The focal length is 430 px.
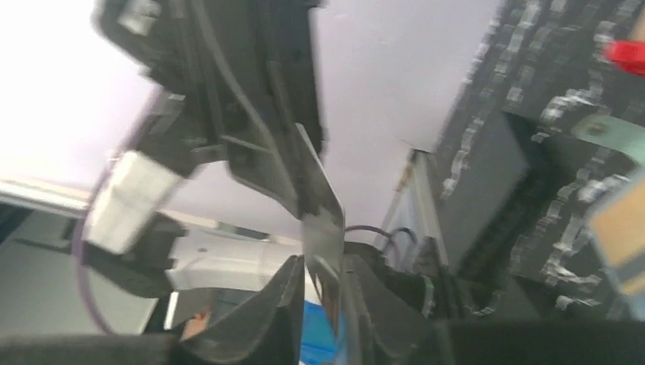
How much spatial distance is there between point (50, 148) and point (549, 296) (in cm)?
87.9

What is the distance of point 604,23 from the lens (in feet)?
1.166

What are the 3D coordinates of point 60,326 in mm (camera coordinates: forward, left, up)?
(2613, 1628, -893)

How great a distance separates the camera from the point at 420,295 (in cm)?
53.4

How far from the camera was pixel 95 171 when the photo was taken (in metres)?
0.855

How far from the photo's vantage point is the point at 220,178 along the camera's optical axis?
2.768 ft

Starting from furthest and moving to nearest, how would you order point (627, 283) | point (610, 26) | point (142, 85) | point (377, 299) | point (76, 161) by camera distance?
point (76, 161)
point (142, 85)
point (610, 26)
point (627, 283)
point (377, 299)

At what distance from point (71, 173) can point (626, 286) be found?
0.923 metres

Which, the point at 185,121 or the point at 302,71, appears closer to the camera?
the point at 302,71

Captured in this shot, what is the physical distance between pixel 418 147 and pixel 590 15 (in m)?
0.414

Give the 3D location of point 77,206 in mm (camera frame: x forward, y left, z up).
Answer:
(866, 496, -50)

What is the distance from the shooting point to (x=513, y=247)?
0.402m

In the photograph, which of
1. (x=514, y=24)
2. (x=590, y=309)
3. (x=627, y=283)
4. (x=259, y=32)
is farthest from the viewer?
(x=514, y=24)

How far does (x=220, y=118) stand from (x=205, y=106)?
1.7 cm

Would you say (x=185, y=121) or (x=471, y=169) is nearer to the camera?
(x=185, y=121)

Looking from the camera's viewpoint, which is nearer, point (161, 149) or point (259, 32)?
point (259, 32)

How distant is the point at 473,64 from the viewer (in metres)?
0.623

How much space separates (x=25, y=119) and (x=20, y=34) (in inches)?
6.42

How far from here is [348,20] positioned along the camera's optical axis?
0.665 meters

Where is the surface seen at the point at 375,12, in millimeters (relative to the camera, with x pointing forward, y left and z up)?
(654, -79, 255)

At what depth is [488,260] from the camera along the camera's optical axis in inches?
17.39

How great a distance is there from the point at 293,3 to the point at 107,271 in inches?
16.28

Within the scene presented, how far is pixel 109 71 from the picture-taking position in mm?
737
